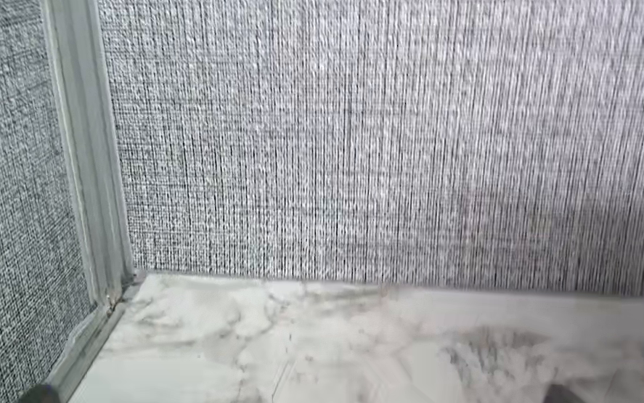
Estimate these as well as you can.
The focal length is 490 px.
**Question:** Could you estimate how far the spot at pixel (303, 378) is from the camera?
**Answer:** 435 millimeters

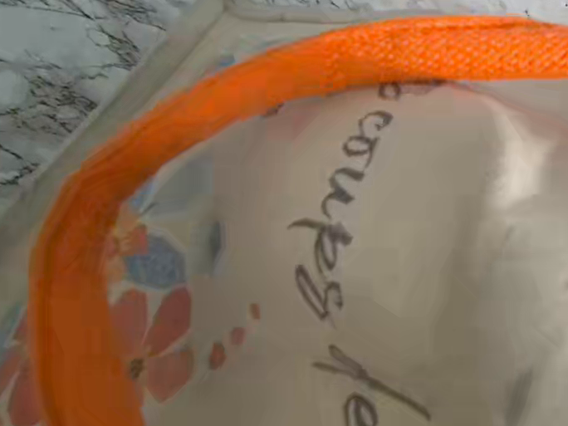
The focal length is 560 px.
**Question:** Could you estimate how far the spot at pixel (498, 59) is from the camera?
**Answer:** 105 millimeters

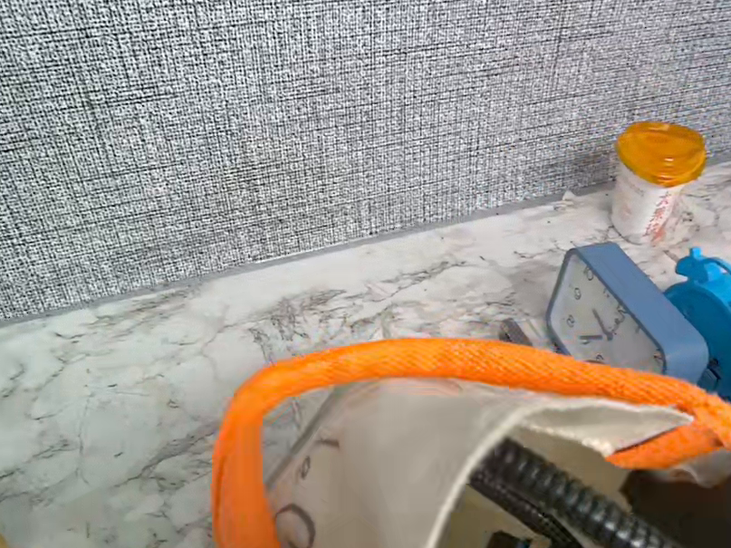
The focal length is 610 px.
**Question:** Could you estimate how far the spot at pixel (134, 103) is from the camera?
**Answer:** 568 millimeters

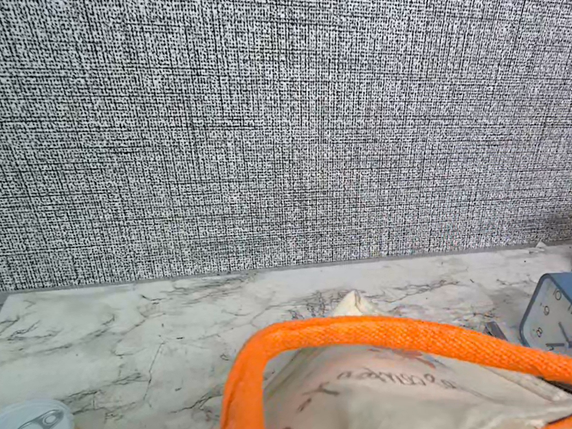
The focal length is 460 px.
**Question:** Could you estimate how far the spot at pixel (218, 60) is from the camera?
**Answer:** 572 millimeters

